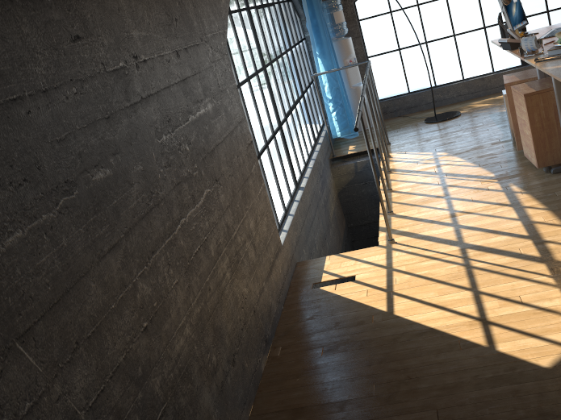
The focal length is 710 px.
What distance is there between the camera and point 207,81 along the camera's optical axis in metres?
3.34

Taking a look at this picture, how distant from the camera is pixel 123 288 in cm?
205

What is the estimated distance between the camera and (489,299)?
10.8 feet

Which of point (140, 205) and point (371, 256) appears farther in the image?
point (371, 256)

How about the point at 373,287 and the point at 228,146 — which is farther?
the point at 373,287

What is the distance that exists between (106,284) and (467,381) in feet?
4.83

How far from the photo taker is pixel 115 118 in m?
2.23

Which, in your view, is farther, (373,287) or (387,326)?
(373,287)

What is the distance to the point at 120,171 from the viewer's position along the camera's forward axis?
219 centimetres

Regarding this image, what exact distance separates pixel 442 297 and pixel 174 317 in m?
1.56

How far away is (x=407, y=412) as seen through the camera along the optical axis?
2.63m

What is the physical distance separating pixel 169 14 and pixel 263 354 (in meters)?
1.57

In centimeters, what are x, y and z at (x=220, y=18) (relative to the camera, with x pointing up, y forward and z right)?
(105, 387, -33)

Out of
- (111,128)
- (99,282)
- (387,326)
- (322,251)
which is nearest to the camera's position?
(99,282)

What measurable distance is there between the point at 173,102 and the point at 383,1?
21119 millimetres

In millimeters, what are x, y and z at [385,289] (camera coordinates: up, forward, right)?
(-412, 3704, 543)

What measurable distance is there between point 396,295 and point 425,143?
3.21 metres

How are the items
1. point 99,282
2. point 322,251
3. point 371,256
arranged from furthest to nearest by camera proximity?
point 322,251
point 371,256
point 99,282

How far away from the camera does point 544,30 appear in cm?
617

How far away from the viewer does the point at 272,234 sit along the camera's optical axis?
3.97 meters

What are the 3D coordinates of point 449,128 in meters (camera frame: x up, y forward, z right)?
(0.79, 6.86, 1.63)

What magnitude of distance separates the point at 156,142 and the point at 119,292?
27.6 inches

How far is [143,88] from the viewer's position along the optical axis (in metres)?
2.52
